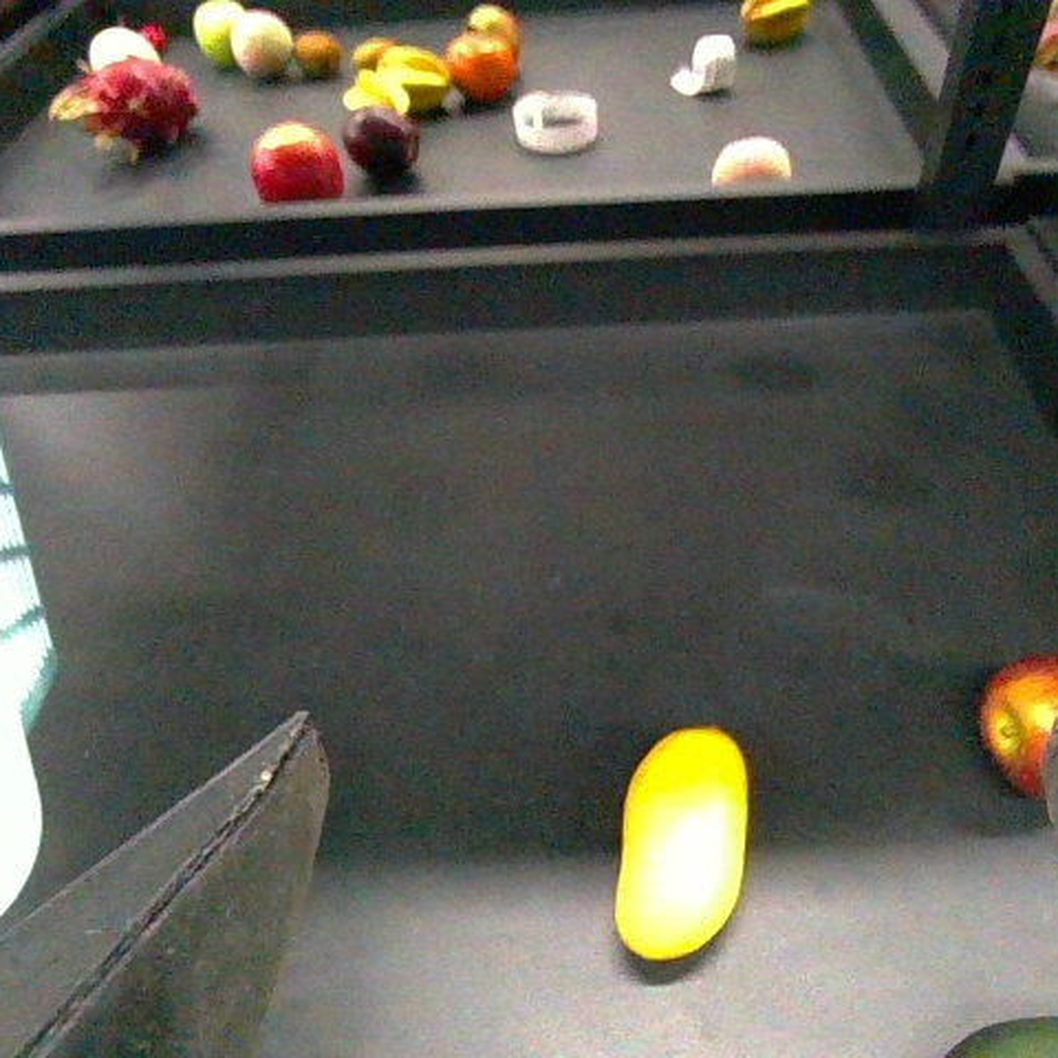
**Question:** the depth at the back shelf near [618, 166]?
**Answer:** Depth: 95.7 centimeters.

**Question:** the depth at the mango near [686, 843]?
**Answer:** Depth: 42.6 centimeters.

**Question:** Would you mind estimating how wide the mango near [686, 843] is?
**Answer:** I'd say 6.1 centimeters.

